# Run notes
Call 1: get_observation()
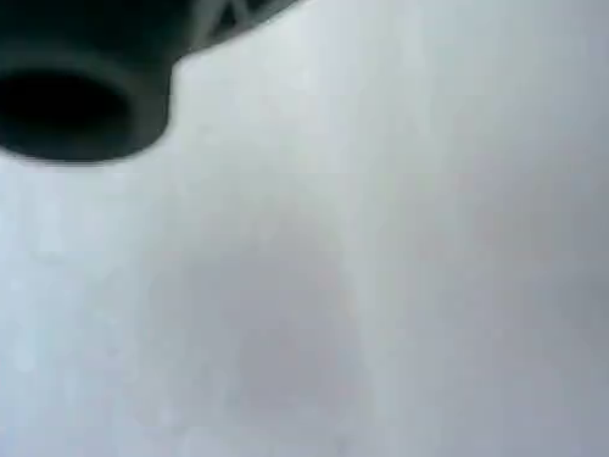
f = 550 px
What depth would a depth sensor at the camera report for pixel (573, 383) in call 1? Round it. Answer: 8 inches.
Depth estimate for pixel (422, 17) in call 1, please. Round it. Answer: 8 inches.
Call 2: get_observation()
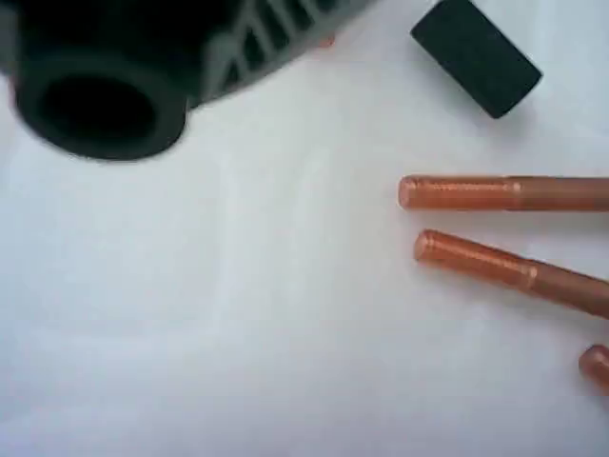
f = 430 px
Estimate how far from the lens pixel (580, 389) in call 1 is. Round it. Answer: 8 inches.
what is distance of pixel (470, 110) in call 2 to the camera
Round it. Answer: 9 inches.
